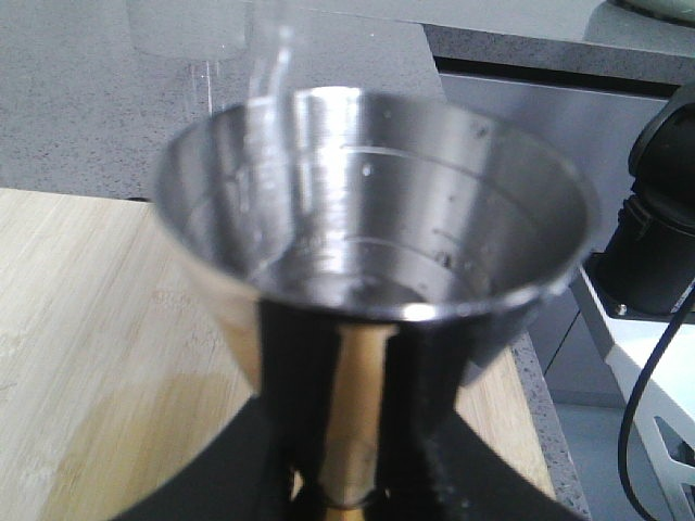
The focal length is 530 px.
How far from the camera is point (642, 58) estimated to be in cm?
69.2

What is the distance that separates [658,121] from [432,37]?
1.204ft

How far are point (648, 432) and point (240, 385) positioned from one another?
31.3 centimetres

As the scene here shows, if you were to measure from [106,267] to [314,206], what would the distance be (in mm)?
165

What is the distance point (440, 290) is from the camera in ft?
0.396

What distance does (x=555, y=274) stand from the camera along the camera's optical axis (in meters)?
0.080

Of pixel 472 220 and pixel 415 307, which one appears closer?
pixel 415 307

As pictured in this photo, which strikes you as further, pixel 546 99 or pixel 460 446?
pixel 546 99

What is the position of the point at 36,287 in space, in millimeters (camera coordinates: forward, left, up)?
(231, 133, -21)

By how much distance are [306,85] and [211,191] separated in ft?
1.328

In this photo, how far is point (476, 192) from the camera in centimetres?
10.9

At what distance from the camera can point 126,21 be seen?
54.5cm

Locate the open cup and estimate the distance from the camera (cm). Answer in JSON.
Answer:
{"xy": [376, 206], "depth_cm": 12.0}

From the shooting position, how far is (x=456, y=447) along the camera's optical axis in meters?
0.071

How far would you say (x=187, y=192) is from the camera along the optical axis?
3.65 inches

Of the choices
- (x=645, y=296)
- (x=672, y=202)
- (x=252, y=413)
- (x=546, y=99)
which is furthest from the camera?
(x=546, y=99)

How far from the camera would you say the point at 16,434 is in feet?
0.594

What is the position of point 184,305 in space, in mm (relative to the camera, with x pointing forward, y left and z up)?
(234, 72, -29)
